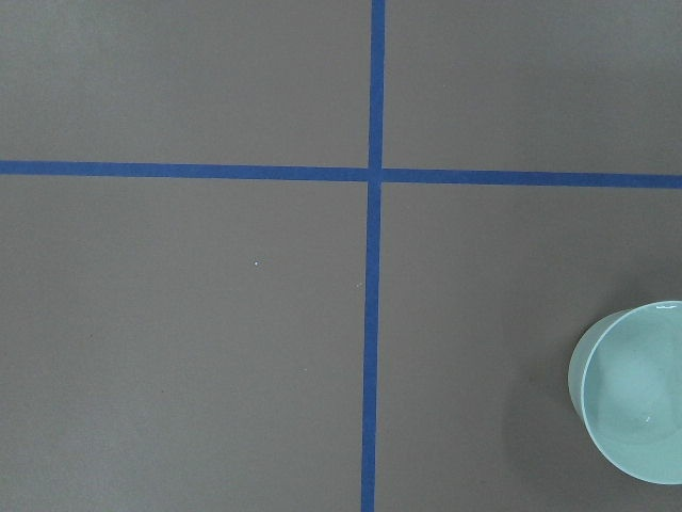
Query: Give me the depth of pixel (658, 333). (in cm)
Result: 36.5
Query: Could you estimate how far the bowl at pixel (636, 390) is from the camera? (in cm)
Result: 36.6
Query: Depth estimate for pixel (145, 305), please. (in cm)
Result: 36.9
